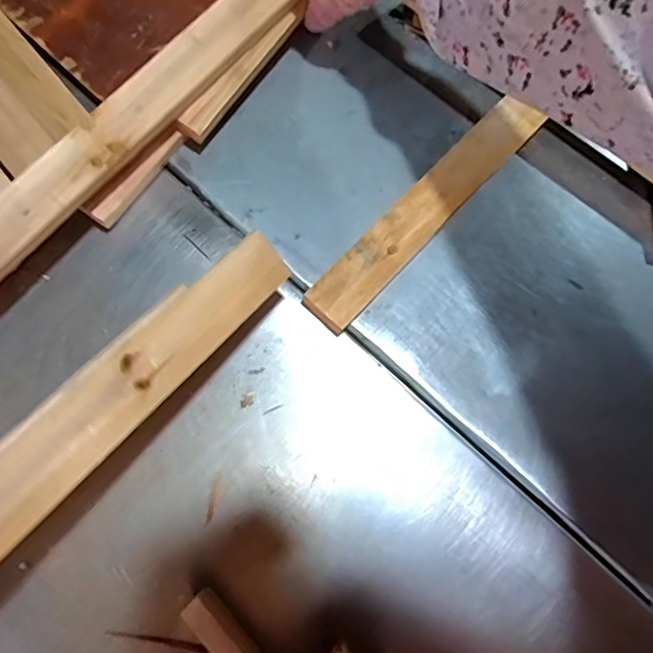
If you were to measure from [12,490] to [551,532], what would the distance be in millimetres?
342

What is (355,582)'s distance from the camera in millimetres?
382

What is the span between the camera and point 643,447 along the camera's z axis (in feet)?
1.35

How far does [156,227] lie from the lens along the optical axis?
43.6 cm

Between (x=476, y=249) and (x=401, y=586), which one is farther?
(x=476, y=249)

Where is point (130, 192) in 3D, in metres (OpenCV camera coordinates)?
(-0.156, -0.106, 0.436)

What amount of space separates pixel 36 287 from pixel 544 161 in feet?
1.38

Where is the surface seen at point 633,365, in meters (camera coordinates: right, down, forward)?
(0.229, 0.029, 0.432)

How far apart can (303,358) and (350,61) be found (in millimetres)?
271

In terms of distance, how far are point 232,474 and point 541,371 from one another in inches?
9.46

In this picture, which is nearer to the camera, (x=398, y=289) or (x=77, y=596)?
(x=77, y=596)

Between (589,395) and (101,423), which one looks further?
(589,395)

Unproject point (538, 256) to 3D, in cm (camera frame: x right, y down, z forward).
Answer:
(16.7, -5.5, 45.3)

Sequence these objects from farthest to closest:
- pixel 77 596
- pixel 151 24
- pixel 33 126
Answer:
pixel 151 24 > pixel 33 126 > pixel 77 596

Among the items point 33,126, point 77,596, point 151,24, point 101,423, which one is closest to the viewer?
point 101,423

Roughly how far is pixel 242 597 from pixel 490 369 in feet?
0.78

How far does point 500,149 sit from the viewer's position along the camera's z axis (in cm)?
46.9

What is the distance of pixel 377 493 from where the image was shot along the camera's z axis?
403mm

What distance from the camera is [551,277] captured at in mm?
449

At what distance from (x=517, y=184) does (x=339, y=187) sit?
14.5cm

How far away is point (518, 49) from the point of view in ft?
1.04

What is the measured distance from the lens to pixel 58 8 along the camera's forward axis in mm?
477

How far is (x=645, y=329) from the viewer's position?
1.463 ft
